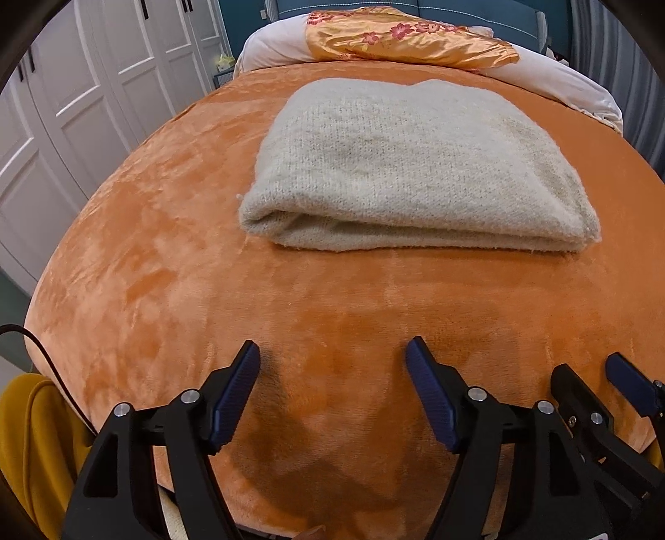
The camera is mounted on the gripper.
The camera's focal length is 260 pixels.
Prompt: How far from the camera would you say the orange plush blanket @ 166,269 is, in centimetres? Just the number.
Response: 15.9

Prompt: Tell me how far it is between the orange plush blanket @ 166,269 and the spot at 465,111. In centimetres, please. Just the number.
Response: 24.6

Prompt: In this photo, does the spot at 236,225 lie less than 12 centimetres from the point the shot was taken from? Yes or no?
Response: No.

